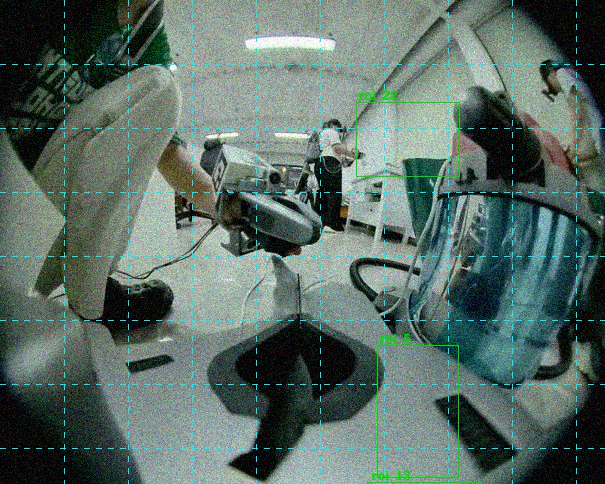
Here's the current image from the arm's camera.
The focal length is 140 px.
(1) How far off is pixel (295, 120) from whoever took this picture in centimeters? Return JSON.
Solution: {"estimate_cm": 340.7}
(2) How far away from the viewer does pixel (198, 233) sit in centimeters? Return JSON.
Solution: {"estimate_cm": 103.7}
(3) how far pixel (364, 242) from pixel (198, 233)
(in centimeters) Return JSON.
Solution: {"estimate_cm": 145.3}
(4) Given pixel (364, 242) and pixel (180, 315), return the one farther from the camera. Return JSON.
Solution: {"estimate": "pixel (364, 242)"}
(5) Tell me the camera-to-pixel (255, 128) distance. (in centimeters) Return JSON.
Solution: {"estimate_cm": 373.0}
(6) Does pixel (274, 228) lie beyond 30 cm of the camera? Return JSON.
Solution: {"estimate": false}
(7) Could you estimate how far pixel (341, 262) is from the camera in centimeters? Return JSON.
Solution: {"estimate_cm": 72.3}
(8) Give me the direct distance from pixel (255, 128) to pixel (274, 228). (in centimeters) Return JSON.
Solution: {"estimate_cm": 538.6}
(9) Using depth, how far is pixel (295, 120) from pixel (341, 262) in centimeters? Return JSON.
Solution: {"estimate_cm": 462.6}
